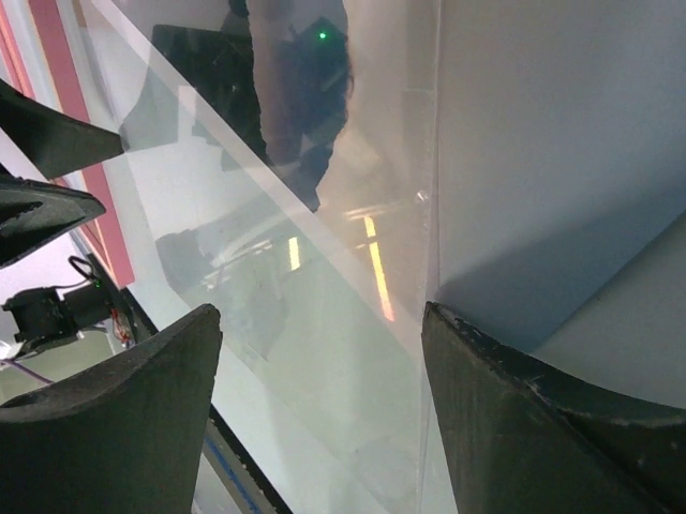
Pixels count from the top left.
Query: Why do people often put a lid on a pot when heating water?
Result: A lid traps heat, so the water boils faster and uses less energy.
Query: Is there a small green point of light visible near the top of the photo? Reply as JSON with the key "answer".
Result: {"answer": "yes"}
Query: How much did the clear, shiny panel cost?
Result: Can't tell from the photo
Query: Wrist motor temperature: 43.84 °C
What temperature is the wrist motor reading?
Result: 43.84 °C
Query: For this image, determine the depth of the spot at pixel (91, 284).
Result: approximately 69.5 cm
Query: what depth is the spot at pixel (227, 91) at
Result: approximately 19.8 cm
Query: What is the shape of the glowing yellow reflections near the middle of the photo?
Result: Thin, narrow strips
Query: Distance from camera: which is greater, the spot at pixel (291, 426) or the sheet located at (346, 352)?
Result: the spot at pixel (291, 426)
